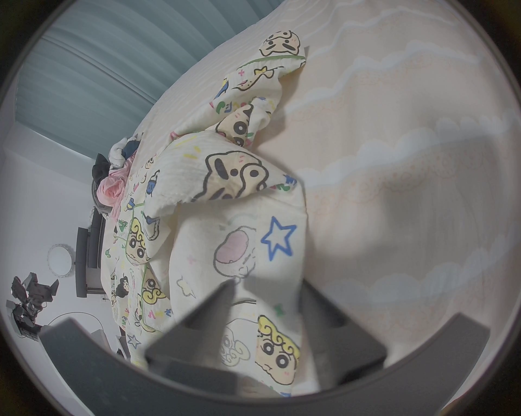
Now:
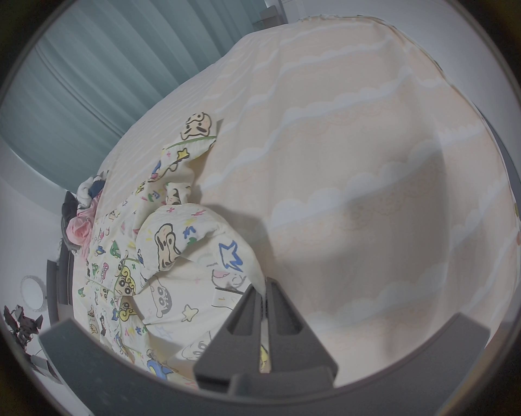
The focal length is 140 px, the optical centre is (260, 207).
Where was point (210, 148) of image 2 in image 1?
[302, 67]
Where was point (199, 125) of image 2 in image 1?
[286, 42]
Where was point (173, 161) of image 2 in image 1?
[247, 80]
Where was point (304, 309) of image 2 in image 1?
[473, 243]
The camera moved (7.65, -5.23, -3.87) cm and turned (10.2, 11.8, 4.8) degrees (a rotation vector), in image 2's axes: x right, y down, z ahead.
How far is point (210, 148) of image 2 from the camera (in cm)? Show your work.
Same point in image 1: (302, 67)
Lens distortion: too large to triangulate
Estimated depth ≈ 17.8 cm
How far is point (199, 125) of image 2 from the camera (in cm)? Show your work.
Same point in image 1: (286, 42)
Lens distortion: too large to triangulate
Estimated depth ≈ 17.2 cm
